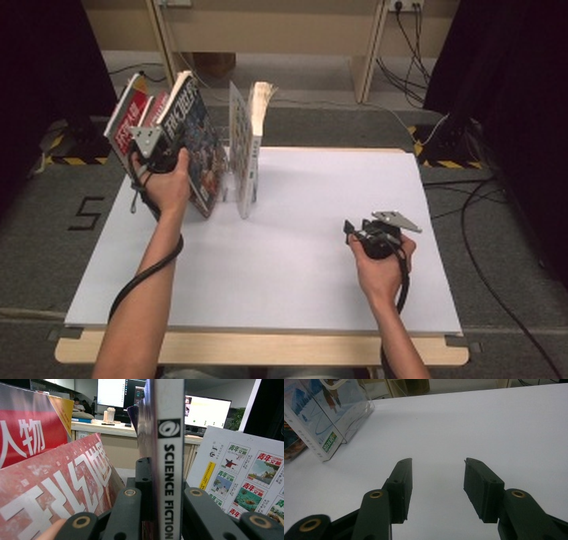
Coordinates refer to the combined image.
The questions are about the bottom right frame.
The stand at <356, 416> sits 0.35 meters from the camera.
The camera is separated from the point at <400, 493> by 0.08 meters.
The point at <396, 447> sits 0.27 meters from the camera.
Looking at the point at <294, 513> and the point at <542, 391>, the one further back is the point at <542, 391>.
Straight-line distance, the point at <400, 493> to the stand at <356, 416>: 0.33 meters.
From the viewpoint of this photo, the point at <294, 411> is 0.21 meters away.
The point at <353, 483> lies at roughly 0.23 meters from the camera.
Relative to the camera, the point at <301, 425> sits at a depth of 0.22 meters.
